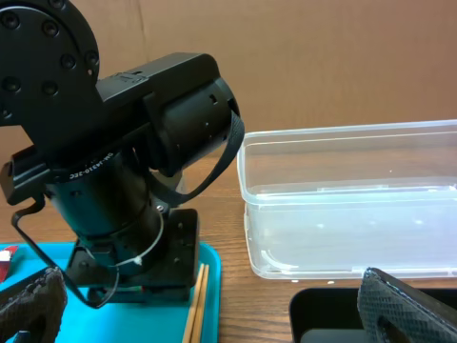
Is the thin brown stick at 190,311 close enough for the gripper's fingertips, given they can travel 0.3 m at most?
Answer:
Yes
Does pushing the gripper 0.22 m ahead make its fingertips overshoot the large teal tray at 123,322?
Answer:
Yes
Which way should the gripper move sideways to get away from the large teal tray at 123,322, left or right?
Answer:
Right
